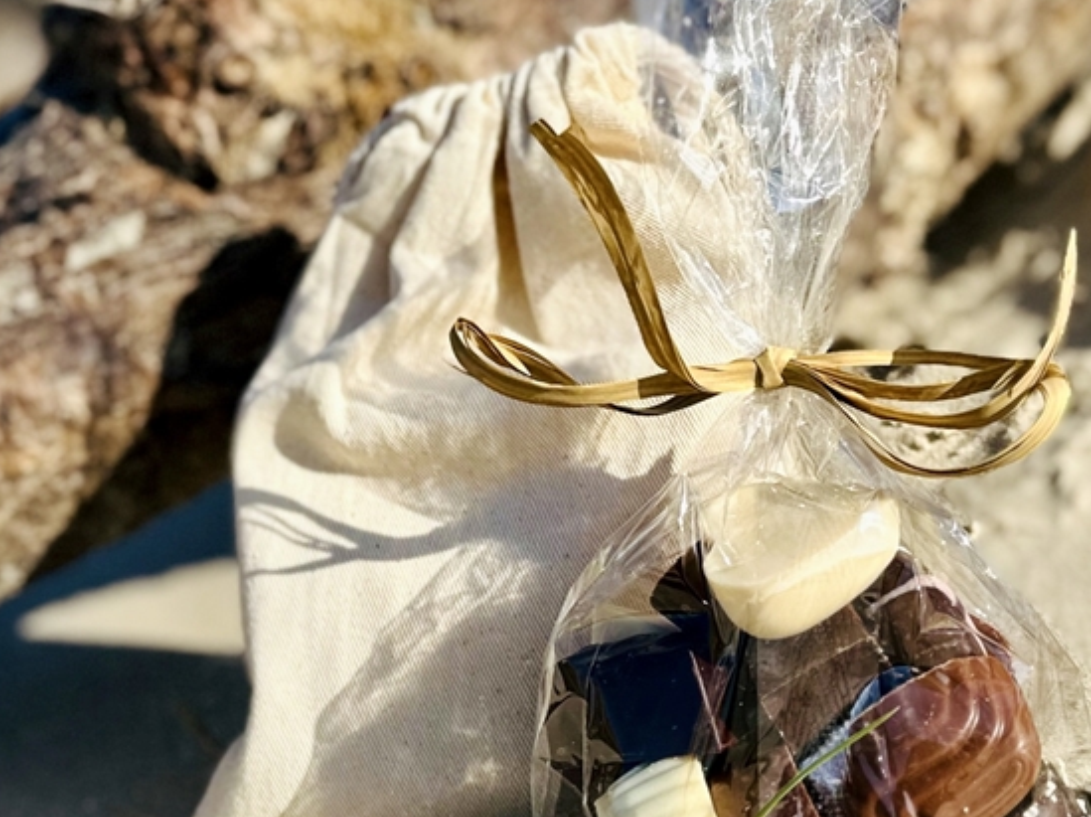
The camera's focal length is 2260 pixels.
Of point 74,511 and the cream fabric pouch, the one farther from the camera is point 74,511.
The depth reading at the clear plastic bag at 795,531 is 0.38 metres.
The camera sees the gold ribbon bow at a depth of 0.39 metres.
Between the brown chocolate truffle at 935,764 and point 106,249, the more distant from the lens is point 106,249.
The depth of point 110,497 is 0.55 metres.
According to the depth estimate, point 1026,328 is 0.60 metres from the camera.
